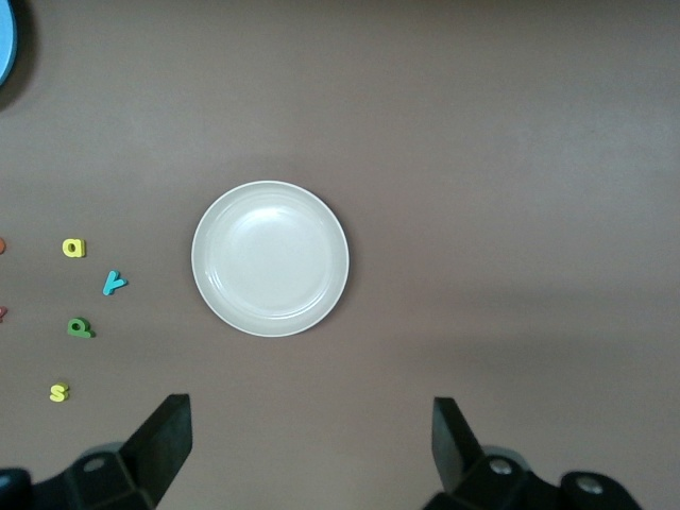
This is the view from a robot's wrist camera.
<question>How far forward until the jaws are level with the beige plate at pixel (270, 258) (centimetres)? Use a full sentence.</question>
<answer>Along the gripper's pointing direction, the beige plate lies ahead of the fingertips by 37.4 centimetres.</answer>
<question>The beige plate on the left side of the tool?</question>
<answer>yes</answer>
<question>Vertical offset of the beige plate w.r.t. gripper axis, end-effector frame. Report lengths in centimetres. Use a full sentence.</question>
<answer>In the end effector frame, the vertical misalignment between the approach axis and the beige plate is 1.4 centimetres up.</answer>
